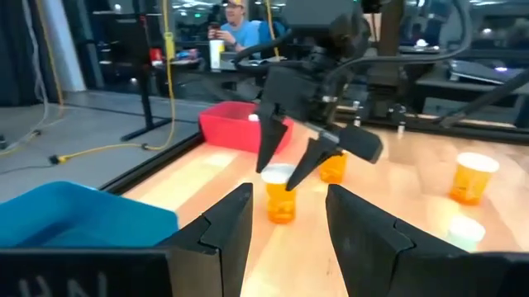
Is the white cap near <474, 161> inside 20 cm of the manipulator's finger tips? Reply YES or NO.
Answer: NO
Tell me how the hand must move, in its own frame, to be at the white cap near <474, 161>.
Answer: right by 29.4 cm, down by 9.1 cm, forward by 26.4 cm
